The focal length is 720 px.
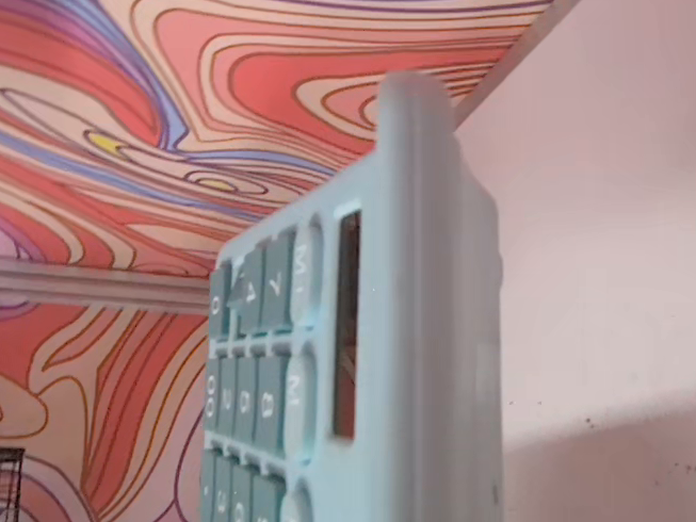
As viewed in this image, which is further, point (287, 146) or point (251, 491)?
point (287, 146)

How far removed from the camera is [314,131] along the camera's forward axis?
1.977 feet

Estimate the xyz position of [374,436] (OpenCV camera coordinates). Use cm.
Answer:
(0.4, 1.9, 8.7)

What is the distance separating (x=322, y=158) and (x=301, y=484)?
20.47 inches

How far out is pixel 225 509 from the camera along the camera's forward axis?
19.3cm

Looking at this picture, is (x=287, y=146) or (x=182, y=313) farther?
(x=182, y=313)

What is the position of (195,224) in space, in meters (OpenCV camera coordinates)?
(-0.155, -0.038, 0.780)

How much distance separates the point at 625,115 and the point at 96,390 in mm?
724

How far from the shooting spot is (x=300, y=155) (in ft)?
2.095

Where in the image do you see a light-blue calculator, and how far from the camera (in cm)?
(414, 360), 8.5 cm

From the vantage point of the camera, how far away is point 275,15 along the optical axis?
47.7 cm

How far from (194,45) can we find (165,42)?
1.9cm

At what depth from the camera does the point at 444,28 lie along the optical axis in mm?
474

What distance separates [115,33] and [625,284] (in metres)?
0.369

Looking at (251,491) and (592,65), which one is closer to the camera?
(251,491)

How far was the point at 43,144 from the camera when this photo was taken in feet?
2.105

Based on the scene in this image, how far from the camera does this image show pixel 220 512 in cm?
19.8

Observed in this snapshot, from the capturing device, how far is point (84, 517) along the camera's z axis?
84.8 centimetres
